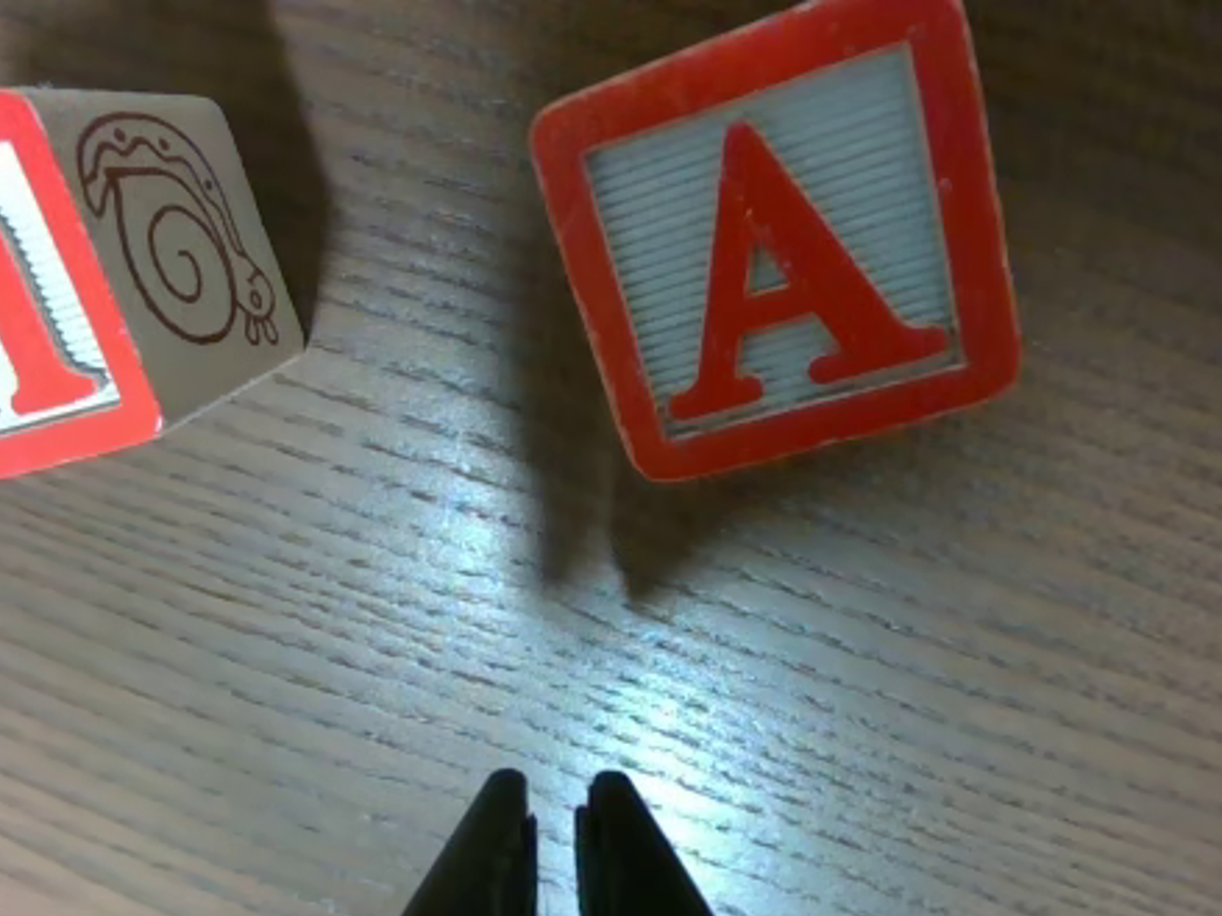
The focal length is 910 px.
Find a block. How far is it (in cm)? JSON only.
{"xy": [769, 171], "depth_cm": 6.3}
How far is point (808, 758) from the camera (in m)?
0.12
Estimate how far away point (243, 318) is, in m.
0.09
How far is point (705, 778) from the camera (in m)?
0.12
